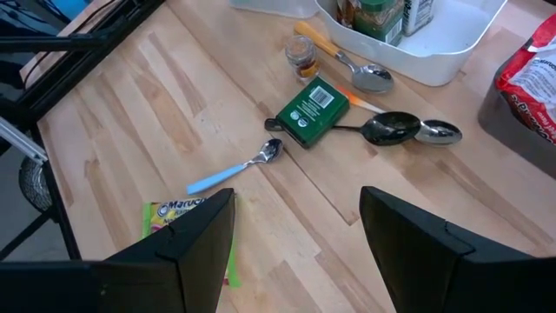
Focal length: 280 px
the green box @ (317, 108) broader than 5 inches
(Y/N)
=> N
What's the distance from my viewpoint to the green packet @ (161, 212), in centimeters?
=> The green packet @ (161, 212) sits about 38.8 centimeters away.
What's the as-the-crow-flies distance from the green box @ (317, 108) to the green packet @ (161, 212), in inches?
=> They're about 10.0 inches apart.
